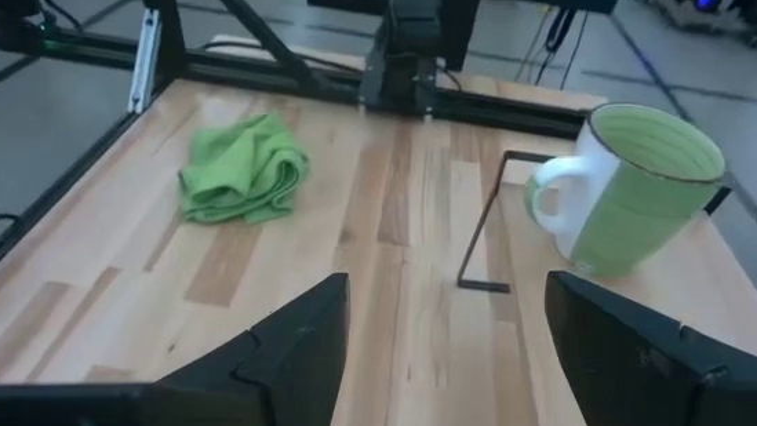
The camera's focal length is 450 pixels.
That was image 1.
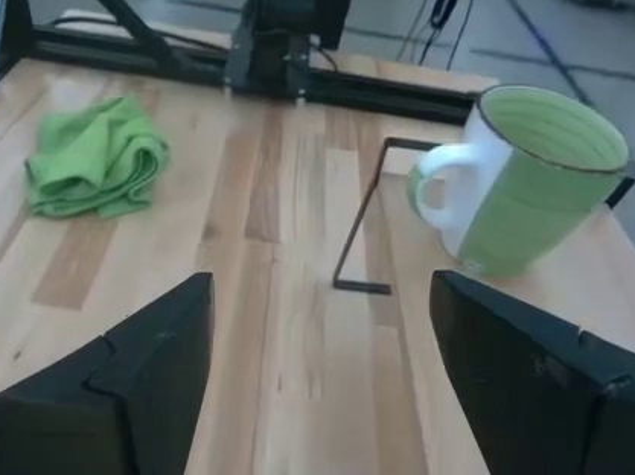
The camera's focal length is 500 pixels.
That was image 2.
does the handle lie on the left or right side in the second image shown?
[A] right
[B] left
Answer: [A] right
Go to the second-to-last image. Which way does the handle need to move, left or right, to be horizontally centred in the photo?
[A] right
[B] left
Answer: [B] left
